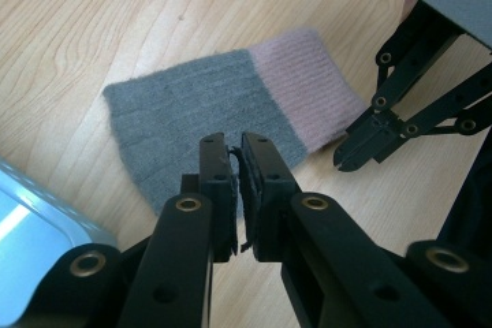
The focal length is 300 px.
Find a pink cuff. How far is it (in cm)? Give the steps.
Pixel: (308, 89)
Endpoints: (276, 38), (339, 133)
Apparent span = sqrt((339 - 276)^2 + (133 - 38)^2) = 114 px
Real span ≈ 8.2 cm
Distance = focal length * real span / apparent span = 300 * 8.2 / 114 = 21.6 cm
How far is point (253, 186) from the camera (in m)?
0.092
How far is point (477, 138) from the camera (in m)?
0.216
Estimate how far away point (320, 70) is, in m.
0.212
